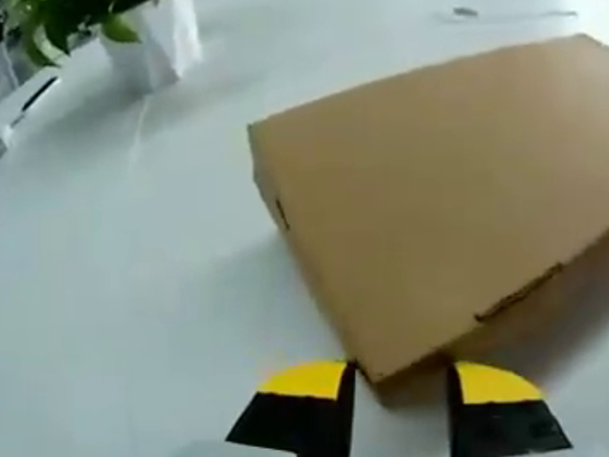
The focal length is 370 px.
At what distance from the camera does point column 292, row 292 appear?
Roughly 9.4 in

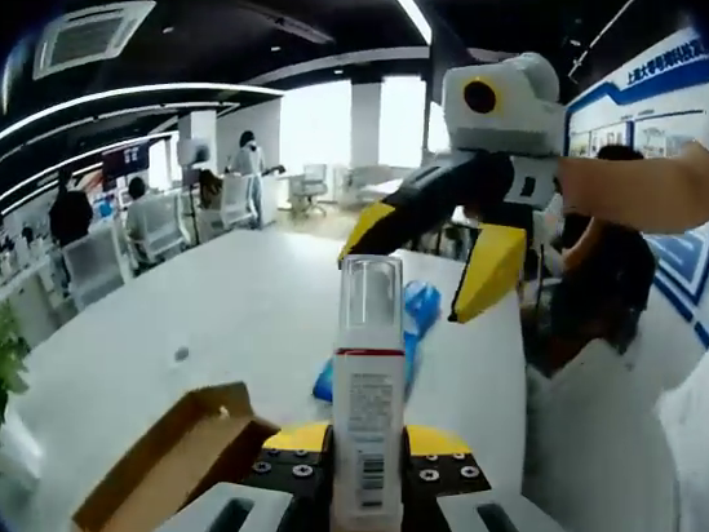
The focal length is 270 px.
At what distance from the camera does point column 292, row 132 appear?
Roughly 192.6 in

